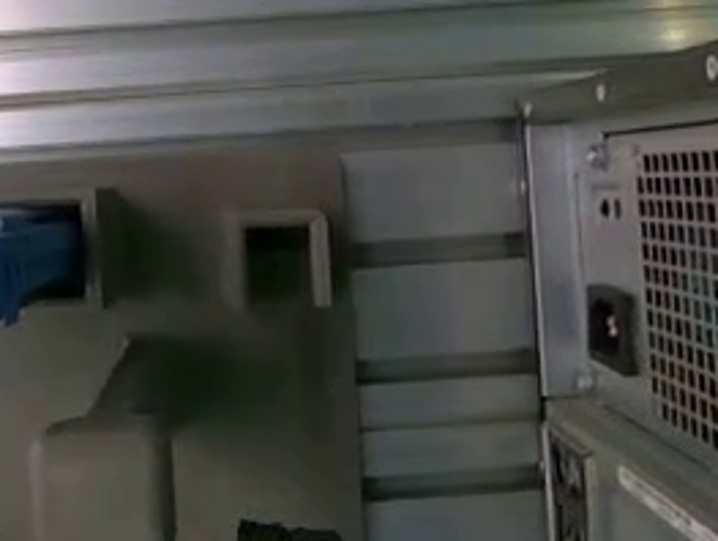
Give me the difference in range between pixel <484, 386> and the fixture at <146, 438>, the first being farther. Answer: 155 mm.
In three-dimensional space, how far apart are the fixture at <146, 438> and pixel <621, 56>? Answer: 232 mm
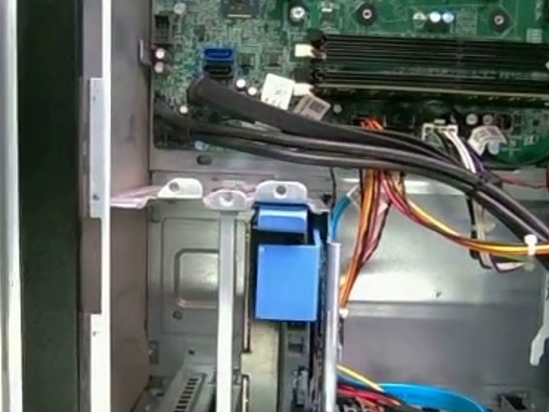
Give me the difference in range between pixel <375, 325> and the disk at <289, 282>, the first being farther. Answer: 159 mm.
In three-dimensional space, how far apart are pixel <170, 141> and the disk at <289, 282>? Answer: 160 mm
